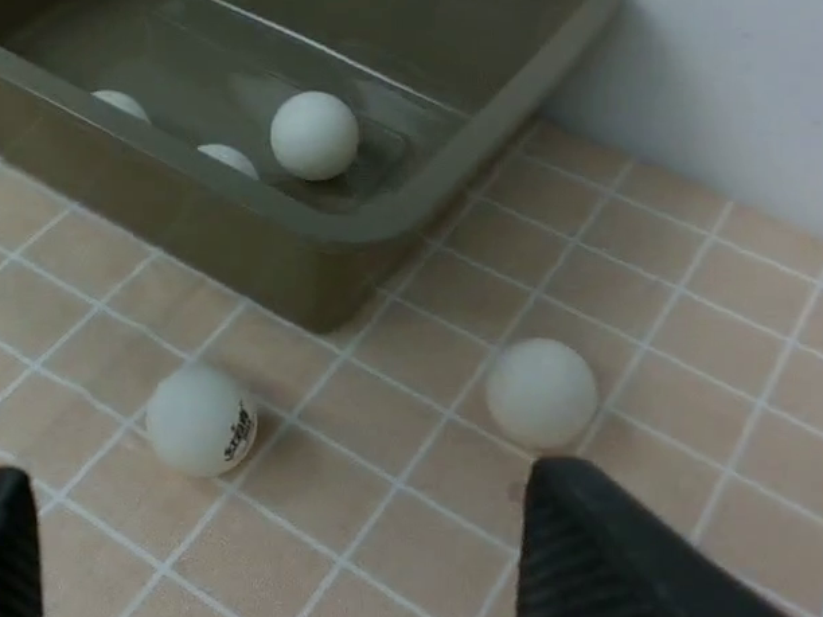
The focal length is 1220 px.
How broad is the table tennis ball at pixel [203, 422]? 39 mm.
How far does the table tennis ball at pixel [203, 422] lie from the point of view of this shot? 423 mm.
